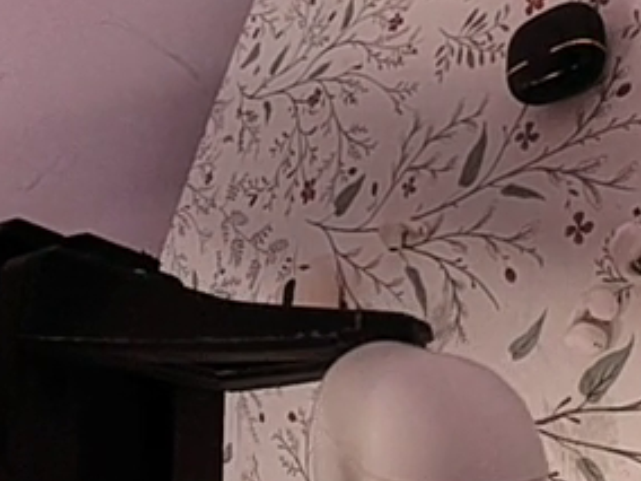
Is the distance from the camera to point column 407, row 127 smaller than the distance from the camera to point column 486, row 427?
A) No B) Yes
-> A)
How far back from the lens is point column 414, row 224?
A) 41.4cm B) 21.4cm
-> A)
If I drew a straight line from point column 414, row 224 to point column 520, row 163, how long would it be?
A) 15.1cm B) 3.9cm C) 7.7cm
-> C)
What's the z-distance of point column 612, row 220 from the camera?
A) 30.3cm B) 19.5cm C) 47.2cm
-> A)
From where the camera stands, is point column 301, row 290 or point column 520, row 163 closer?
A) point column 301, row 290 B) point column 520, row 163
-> B)
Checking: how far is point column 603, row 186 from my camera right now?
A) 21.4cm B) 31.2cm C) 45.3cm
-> B)
